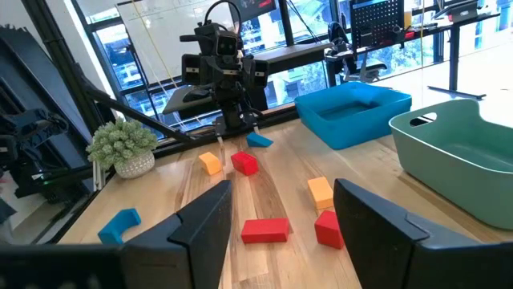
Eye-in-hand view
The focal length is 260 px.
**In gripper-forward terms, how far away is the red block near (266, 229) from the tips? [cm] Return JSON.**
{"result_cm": 18.3}

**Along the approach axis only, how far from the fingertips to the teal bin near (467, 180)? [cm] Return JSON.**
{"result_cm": 14.5}

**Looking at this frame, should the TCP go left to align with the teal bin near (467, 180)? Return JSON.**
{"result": false}

